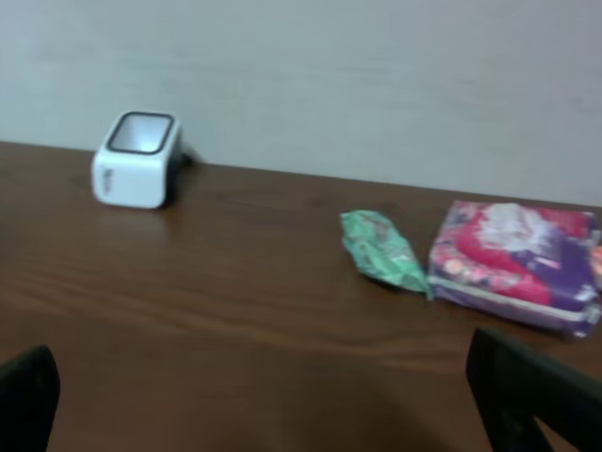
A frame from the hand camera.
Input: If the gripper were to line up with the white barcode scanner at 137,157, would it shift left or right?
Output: left
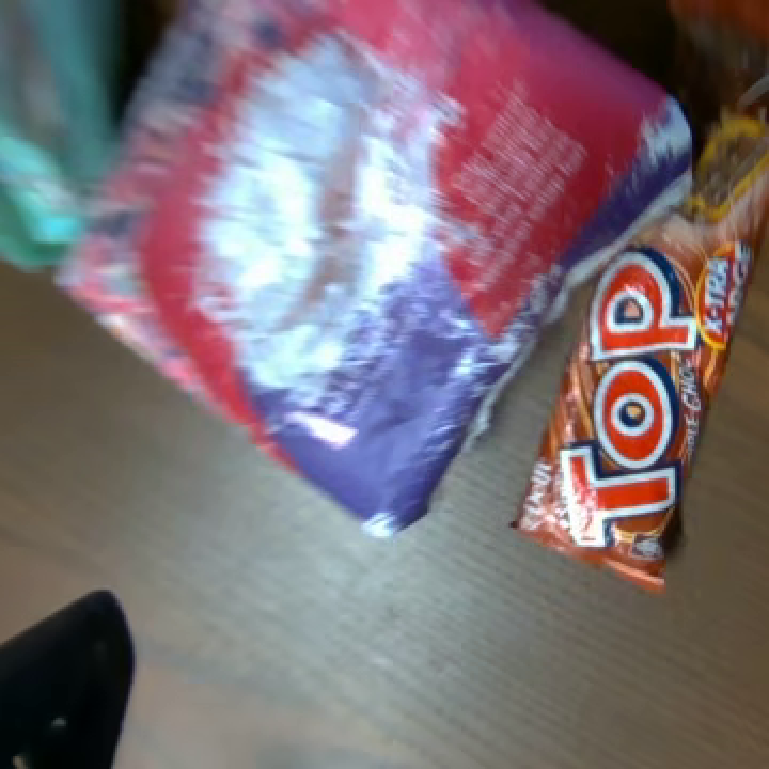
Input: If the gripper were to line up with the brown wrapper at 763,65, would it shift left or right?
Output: right
